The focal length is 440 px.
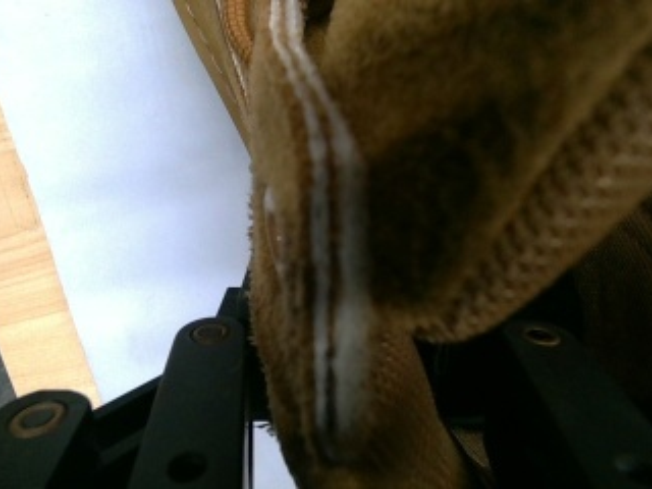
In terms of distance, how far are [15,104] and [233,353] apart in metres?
0.160

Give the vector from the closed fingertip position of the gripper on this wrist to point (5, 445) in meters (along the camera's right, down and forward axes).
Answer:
(-0.046, 0.017, -0.061)

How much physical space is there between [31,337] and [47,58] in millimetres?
123

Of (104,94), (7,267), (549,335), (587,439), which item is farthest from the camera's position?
(7,267)

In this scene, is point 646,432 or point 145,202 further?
point 145,202

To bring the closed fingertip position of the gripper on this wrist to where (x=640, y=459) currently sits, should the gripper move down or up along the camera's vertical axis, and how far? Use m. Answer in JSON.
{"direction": "down", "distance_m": 0.017}

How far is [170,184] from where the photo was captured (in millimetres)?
176

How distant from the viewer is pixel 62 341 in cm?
20.0

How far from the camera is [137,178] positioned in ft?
0.574

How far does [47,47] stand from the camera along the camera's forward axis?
165 mm

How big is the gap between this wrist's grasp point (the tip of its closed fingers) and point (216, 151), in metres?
0.091

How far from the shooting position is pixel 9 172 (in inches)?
7.39

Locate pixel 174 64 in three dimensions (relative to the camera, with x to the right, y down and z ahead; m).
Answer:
(-0.059, -0.070, 0.169)

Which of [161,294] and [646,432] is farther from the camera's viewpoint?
[161,294]

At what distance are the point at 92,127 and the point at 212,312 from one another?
0.088m

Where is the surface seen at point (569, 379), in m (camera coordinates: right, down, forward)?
(0.036, 0.020, 0.065)

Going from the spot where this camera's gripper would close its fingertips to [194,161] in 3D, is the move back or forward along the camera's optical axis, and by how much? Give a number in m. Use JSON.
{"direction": "forward", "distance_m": 0.062}

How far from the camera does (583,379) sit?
0.065m

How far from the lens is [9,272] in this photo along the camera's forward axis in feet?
0.636

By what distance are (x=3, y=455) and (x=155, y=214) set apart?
0.444ft

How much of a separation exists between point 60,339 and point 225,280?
87 millimetres

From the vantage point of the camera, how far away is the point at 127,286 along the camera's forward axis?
0.596 feet

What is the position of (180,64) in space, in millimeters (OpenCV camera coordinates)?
(-57, -70, 169)

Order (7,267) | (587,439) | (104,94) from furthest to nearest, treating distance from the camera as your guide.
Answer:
(7,267), (104,94), (587,439)

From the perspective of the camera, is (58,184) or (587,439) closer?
(587,439)

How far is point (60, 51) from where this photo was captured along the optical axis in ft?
0.543

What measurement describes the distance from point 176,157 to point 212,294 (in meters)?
0.058
